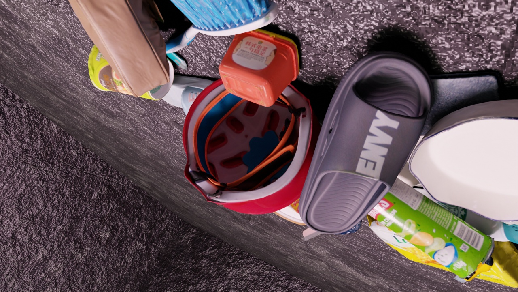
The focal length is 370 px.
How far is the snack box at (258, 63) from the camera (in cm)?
49.3
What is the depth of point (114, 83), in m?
0.638
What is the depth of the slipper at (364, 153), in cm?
43.4
